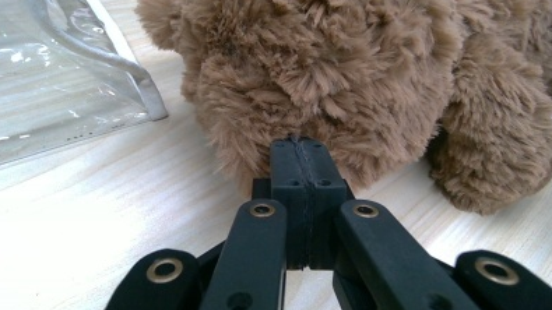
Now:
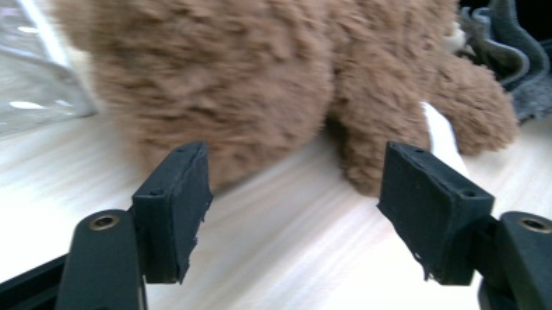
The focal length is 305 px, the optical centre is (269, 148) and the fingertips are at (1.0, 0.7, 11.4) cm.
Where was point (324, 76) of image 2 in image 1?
[449, 76]
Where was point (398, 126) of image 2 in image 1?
[523, 134]
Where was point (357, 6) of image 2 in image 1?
out of view
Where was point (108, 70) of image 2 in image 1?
[215, 71]
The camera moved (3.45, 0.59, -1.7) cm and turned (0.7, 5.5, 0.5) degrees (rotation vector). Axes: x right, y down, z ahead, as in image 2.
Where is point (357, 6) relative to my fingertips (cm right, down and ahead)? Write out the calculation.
In image 1: out of view, so can't triangulate
Estimated depth ≈ 18.5 cm
Right of the camera = (x - centre x) × depth / focal length = (357 - 269) × 18.5 / 305 = 5.3 cm
Down from the camera = (y - centre y) × depth / focal length = (6 - 148) × 18.5 / 305 = -8.6 cm
Offset = (right, down, depth) - fingertips = (5.3, -8.6, 18.5) - (1.0, 0.7, 11.4) = (4.3, -9.3, 7.1) cm
Between the fingers? no
